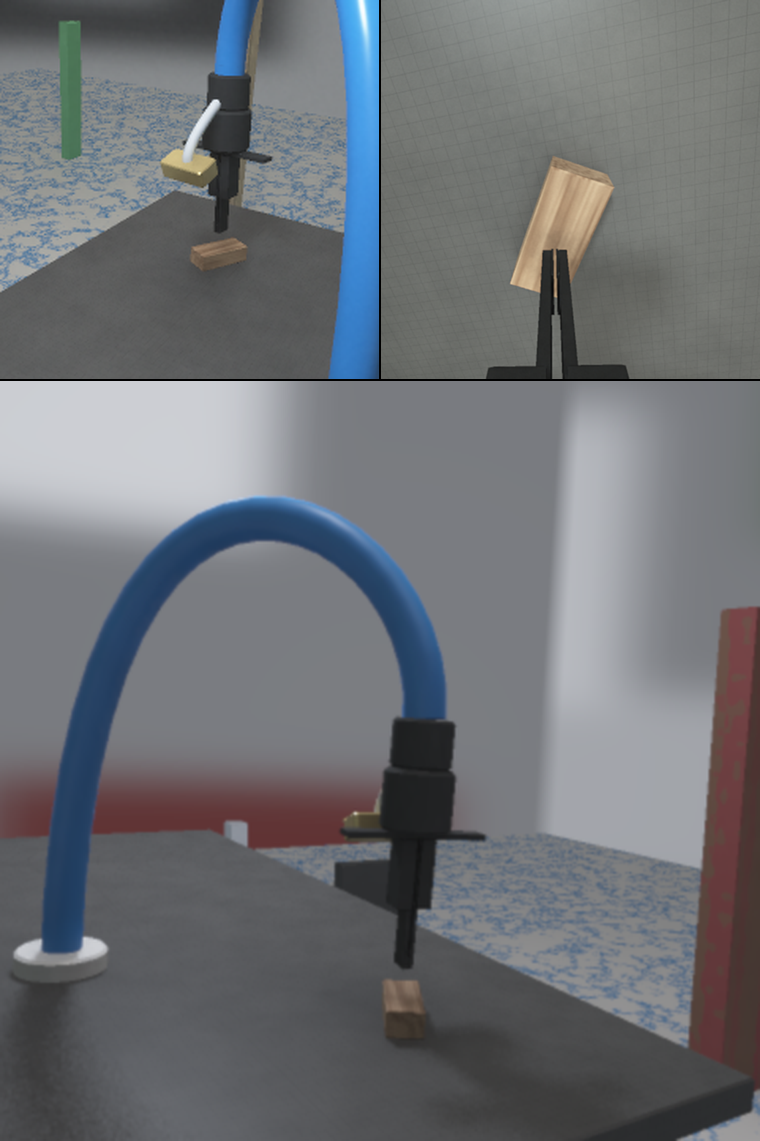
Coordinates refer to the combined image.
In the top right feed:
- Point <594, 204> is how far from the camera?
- Roughly 13.7 centimeters.
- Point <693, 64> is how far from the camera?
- Roughly 13.9 centimeters.
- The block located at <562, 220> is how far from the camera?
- Roughly 14.0 centimeters.
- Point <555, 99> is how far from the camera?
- Roughly 14.2 centimeters.
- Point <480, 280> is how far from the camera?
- Roughly 18.3 centimeters.
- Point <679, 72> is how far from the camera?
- Roughly 14.0 centimeters.
